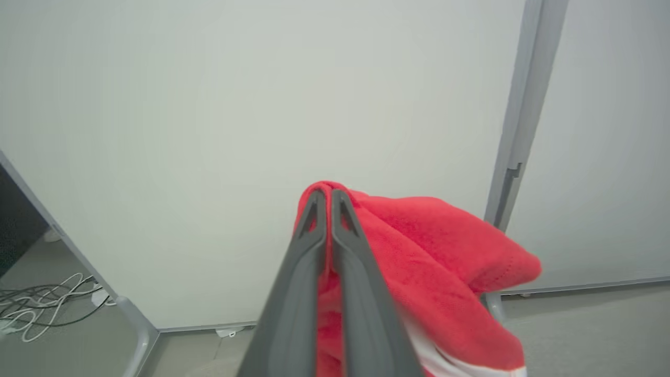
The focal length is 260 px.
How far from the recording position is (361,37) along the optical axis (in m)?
0.391

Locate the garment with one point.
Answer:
(428,245)

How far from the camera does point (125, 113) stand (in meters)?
0.445

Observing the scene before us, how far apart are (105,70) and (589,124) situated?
865mm

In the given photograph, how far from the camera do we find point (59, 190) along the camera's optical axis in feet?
1.718

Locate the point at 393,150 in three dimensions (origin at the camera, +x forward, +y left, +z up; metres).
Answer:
(0.486, -0.112, 0.061)

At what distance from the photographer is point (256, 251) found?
2.021 ft

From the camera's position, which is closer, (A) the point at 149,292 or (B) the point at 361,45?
(B) the point at 361,45

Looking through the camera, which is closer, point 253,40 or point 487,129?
point 253,40

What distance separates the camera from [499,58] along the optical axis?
40.7cm

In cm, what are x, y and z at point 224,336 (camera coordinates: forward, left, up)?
(76.6, 32.9, -46.4)

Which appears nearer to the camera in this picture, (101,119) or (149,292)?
(101,119)

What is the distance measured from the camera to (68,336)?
0.885m

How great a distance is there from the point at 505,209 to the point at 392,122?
347mm

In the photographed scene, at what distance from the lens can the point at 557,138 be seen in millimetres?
481

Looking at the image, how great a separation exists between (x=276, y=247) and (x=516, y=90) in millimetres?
576

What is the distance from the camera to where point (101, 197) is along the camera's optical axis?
535 mm

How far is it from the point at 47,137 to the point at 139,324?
58.8 centimetres
